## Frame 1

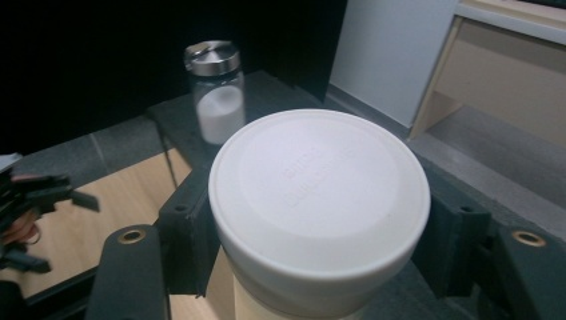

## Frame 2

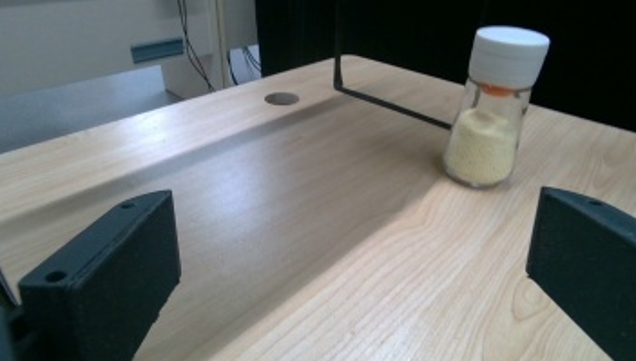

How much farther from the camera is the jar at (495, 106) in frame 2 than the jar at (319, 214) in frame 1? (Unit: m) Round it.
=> 0.25 meters
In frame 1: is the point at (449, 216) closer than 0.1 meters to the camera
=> yes
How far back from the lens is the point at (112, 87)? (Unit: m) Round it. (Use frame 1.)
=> 0.81 meters
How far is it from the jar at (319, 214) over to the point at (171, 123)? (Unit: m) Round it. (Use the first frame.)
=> 0.39 meters
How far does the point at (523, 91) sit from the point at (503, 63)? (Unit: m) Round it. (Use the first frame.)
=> 0.15 meters
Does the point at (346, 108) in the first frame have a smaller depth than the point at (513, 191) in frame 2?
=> no
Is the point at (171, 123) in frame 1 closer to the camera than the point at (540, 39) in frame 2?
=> no
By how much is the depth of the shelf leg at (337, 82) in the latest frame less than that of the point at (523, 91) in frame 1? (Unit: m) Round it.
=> 0.66 meters
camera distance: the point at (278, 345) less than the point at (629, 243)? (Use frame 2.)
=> no
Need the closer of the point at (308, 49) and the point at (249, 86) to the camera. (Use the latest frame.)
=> the point at (249, 86)
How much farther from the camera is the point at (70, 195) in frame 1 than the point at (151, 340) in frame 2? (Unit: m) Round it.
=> 0.22 meters
